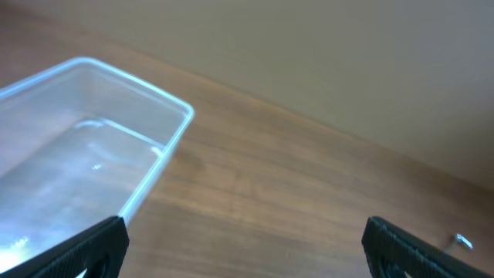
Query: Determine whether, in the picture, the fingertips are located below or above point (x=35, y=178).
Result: Below.
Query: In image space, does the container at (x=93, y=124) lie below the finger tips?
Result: No.
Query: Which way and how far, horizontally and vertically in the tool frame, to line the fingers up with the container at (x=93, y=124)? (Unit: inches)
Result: Left by 9.9 in, down by 3.3 in.
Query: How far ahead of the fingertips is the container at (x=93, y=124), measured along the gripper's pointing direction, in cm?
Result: 30.4 cm.
